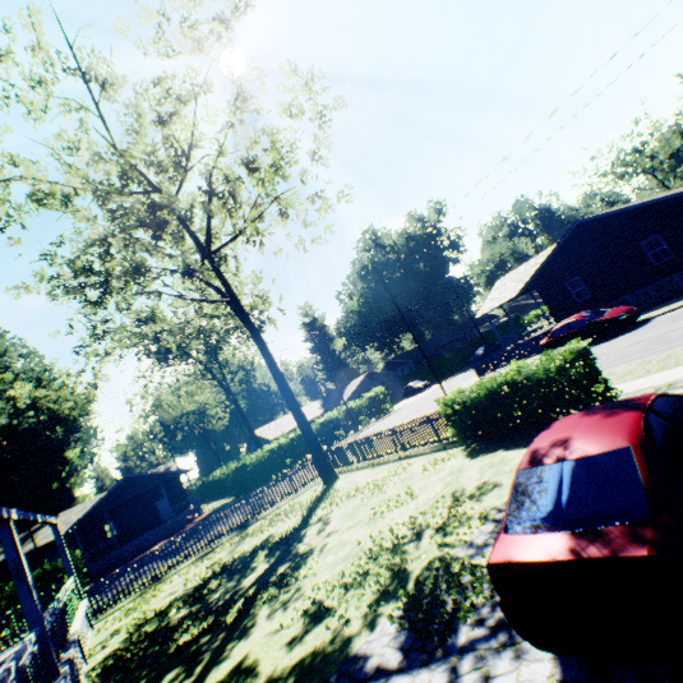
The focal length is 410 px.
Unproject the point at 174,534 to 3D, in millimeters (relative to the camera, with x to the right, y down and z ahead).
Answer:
(-14540, 16706, 35996)

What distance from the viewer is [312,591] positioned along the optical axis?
29.0 feet

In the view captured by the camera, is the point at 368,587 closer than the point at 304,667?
No

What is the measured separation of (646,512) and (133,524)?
48.8 meters

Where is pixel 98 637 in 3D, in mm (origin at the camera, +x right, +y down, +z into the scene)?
(-8270, 10073, 14231)

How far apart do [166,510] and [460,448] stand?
40.3 metres

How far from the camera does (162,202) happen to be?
721 inches

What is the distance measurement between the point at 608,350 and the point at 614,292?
11.1 metres

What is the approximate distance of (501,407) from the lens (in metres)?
13.6

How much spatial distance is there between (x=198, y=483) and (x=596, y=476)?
67921 mm

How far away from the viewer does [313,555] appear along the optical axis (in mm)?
11094

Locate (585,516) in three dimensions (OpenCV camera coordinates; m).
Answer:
(2.23, 1.59, 3.82)

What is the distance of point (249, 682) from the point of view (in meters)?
6.64

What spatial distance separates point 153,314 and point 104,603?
31958 mm

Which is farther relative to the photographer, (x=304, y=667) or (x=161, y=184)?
(x=161, y=184)

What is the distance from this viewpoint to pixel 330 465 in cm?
2107

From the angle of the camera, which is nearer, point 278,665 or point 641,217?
point 278,665

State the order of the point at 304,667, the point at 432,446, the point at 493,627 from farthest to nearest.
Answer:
the point at 432,446 → the point at 304,667 → the point at 493,627

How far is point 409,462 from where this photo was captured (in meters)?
16.2

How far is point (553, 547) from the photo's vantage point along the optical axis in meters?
3.77

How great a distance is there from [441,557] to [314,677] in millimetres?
2769

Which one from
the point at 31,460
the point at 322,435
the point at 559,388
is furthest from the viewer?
the point at 31,460

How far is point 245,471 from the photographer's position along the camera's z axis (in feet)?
123
